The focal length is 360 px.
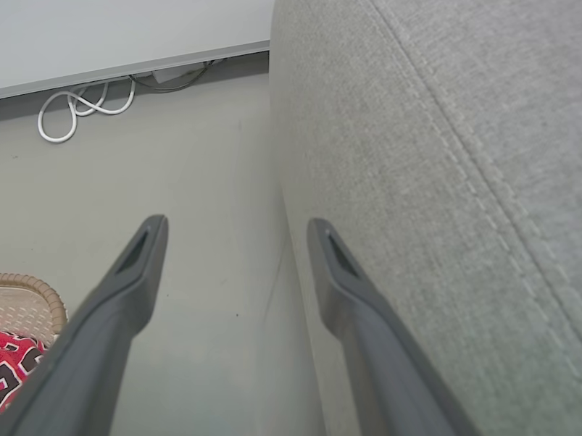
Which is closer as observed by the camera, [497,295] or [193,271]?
[497,295]

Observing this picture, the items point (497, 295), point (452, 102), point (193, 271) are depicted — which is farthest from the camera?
point (193, 271)

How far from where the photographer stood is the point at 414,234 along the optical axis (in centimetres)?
12.9

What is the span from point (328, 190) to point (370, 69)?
6.1 cm

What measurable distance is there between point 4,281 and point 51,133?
44.9 cm

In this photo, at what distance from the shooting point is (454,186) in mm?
122

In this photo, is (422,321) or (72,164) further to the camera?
(72,164)

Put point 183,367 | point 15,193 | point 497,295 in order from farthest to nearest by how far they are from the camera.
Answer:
point 15,193
point 183,367
point 497,295

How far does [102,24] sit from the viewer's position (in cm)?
53.5

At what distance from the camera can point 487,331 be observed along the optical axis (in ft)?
0.340

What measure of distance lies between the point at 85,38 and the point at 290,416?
0.643m

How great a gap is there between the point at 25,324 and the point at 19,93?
1.614 ft

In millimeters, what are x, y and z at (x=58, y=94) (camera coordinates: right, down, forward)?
(-481, -258, 662)

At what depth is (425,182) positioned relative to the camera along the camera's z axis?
13.0cm

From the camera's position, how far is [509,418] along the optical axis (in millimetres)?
94

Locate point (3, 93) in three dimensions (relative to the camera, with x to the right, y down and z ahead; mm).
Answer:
(-533, -234, 576)

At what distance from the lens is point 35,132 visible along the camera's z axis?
61.4cm

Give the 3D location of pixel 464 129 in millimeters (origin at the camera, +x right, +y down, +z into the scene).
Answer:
(58, -30, 127)

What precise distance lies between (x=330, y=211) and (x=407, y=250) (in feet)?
0.202

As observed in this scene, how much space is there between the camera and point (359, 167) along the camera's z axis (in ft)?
0.530

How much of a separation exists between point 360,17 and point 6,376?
1.330 feet

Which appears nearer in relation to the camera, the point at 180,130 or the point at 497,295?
the point at 497,295

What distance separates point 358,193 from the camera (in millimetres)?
161
